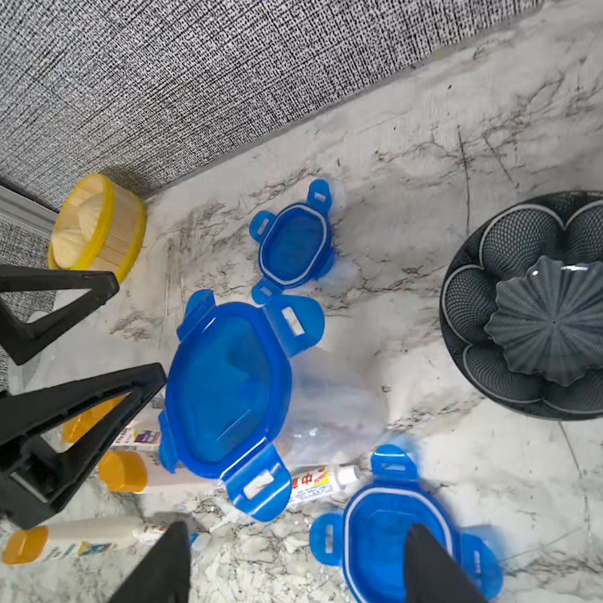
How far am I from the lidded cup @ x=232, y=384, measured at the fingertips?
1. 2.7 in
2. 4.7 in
2.
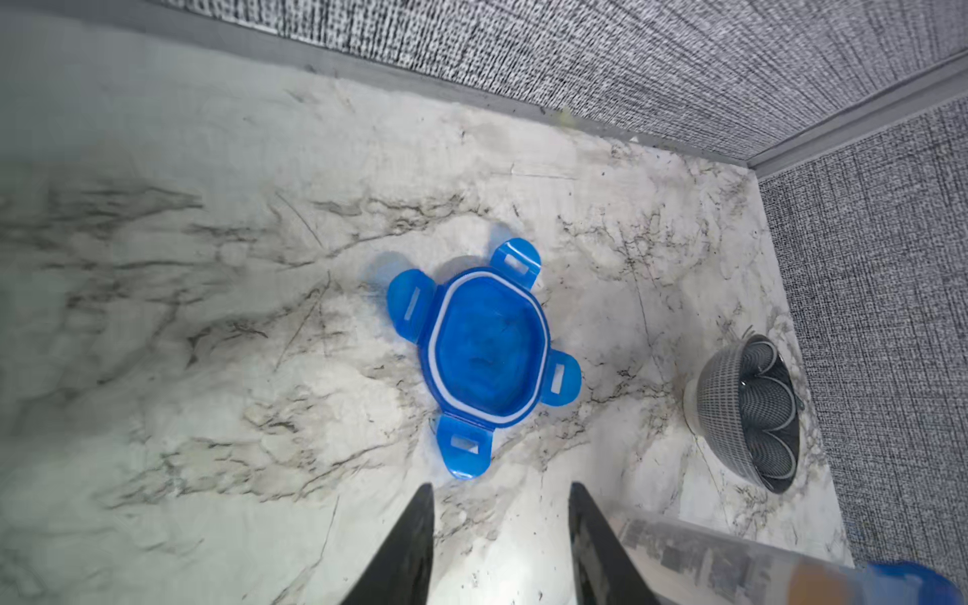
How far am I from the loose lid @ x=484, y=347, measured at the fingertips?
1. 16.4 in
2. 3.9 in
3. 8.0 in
2.
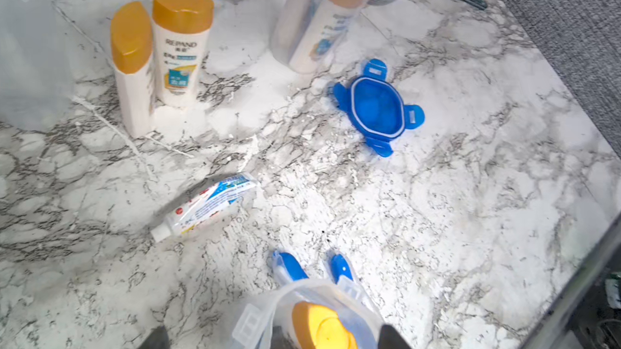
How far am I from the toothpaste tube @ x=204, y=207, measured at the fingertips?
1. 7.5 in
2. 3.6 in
1.
